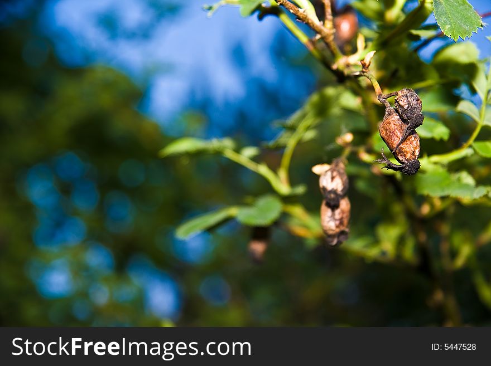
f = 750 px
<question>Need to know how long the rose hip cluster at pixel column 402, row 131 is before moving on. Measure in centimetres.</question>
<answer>2.1 centimetres.</answer>
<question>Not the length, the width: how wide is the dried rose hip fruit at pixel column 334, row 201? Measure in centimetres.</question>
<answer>0.8 centimetres.</answer>
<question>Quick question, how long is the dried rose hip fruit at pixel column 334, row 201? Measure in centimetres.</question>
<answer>2.6 centimetres.</answer>
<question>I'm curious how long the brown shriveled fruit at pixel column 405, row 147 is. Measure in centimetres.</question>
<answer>1.8 centimetres.</answer>
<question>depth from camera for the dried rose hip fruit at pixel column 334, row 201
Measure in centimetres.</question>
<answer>22.9 centimetres.</answer>
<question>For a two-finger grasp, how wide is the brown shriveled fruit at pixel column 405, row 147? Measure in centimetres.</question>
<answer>1.2 centimetres.</answer>
